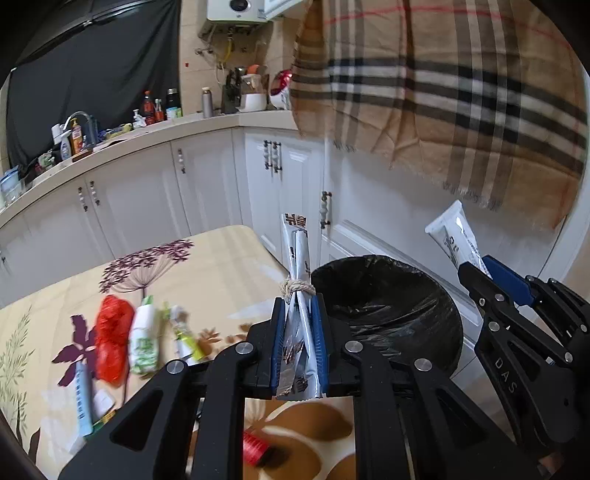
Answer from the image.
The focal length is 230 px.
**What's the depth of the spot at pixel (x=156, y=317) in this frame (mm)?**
Estimated at 191 millimetres.

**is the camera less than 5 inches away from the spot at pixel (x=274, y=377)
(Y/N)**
Y

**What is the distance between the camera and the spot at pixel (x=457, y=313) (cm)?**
About 28.1 centimetres.

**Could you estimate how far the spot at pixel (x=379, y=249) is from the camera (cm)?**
54.2 centimetres, roughly.

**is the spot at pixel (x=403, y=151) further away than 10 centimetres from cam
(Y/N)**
Y

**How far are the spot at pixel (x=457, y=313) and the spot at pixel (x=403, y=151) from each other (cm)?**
I'd say 28.0 centimetres.

